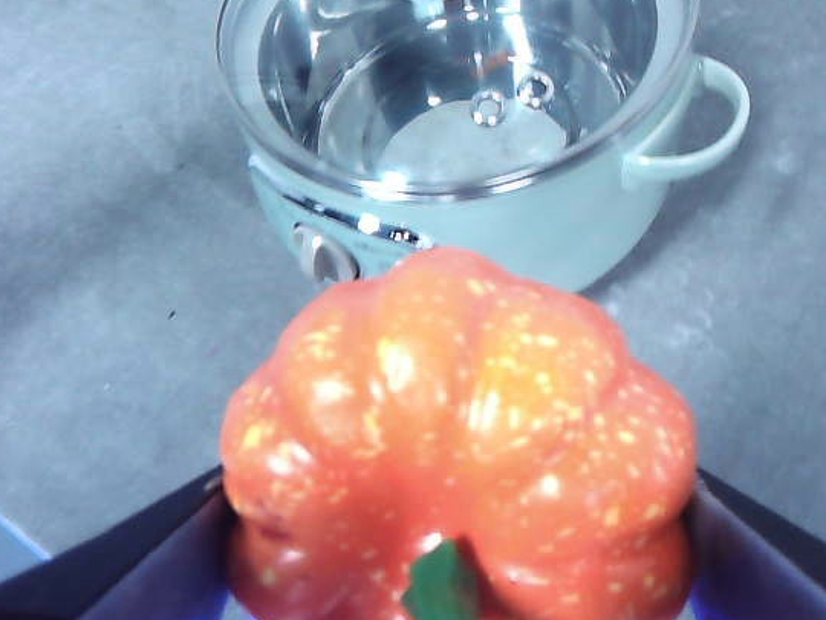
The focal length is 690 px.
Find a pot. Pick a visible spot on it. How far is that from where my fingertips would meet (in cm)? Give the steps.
Where the fingertips would meet: pixel (458, 475), depth ≈ 13.4 cm
Pot: pixel (499, 118), depth ≈ 47.0 cm
Ahead = object depth - fingertip depth = 47.0 - 13.4 = 33.6 cm
Right of the fingertips ≈ 2.8 cm
Down from the fingertips ≈ -17.8 cm
Distance = √(ahead² + right² + down²) = √(33.6² + 2.8² + (-17.8)²) = 38.1 cm
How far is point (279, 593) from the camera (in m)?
0.105
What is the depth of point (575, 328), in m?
0.101
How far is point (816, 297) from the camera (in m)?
0.405
